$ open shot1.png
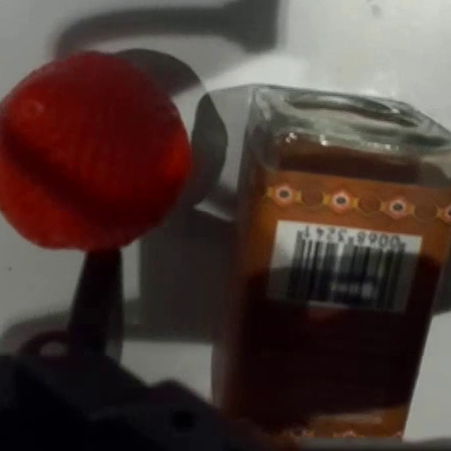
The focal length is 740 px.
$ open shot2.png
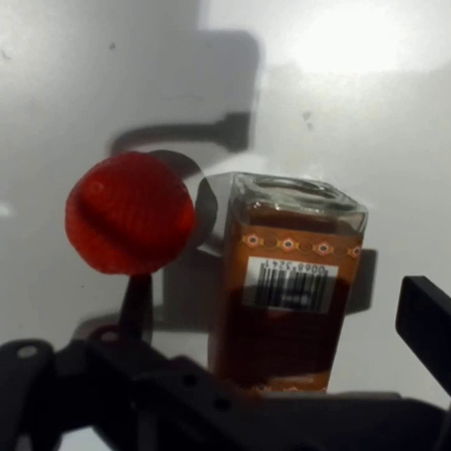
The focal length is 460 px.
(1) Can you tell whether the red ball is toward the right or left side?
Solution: Left.
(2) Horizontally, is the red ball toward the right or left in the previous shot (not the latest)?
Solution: Left.
